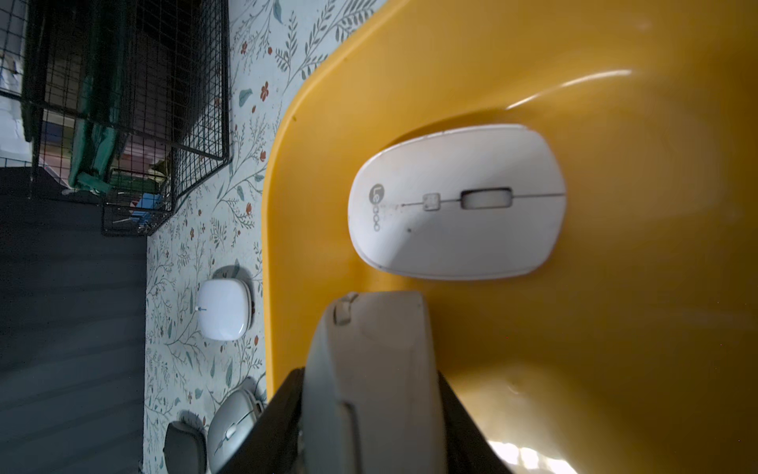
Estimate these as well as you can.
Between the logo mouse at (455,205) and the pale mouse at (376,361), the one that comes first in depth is the pale mouse.
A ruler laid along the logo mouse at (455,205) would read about 9 centimetres.
